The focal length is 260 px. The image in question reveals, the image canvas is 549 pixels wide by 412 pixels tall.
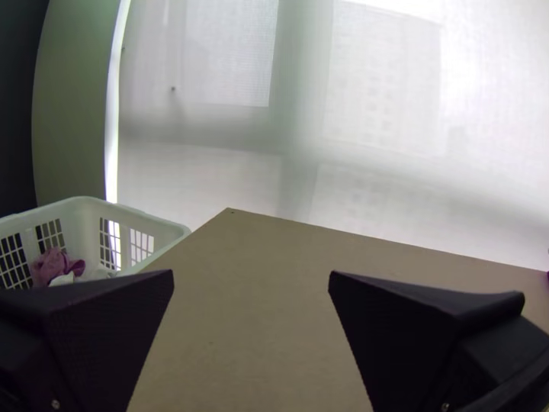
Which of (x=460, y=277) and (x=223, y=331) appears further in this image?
(x=460, y=277)

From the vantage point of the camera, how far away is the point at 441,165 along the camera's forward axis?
21.18 inches

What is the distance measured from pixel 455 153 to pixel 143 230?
0.746m

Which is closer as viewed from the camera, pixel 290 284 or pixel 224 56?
pixel 290 284

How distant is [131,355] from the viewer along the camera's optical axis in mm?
63

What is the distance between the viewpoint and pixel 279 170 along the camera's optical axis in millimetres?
618

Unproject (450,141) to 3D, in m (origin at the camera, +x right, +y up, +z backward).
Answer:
(0.426, 0.154, -0.516)

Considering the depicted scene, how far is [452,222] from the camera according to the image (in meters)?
0.564

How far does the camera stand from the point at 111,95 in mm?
629

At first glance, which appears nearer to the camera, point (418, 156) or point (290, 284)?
point (290, 284)

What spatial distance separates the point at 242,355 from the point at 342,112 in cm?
52.0

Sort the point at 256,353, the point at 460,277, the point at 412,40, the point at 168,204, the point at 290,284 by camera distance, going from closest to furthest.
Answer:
the point at 256,353 < the point at 290,284 < the point at 460,277 < the point at 412,40 < the point at 168,204

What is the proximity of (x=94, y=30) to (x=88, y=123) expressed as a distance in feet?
1.061

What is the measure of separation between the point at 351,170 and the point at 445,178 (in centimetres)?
24.7

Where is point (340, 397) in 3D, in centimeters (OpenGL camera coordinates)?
(6.2, -16.5, -17.9)

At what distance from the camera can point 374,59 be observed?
50.1 cm

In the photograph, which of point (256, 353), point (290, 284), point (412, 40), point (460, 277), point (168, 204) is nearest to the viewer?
point (256, 353)

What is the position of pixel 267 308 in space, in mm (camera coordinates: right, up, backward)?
(-7, -120, -291)

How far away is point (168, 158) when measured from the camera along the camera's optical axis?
652mm

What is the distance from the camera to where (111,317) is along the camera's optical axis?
5.6 cm

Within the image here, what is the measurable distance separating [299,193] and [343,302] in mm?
537

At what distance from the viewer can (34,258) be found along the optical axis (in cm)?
42.3

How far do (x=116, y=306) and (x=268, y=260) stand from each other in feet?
1.145
